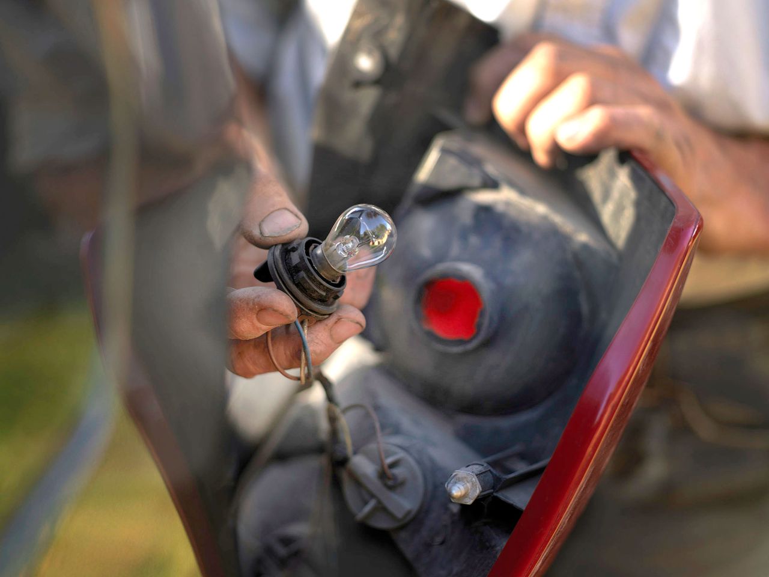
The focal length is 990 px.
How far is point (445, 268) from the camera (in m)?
0.536
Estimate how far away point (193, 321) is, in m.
0.437
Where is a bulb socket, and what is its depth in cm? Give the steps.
Pixel: (301, 277)
Edge pixels: (270, 249), (336, 308)
Size in pixels = sqrt((336 - 270)^2 + (308 - 249)^2) = 89 px
Actual size ≈ 3.8 cm
Depth = focal length * actual size / size in pixels = 990 * 3.8 / 89 = 42.3 cm
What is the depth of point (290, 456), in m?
0.555
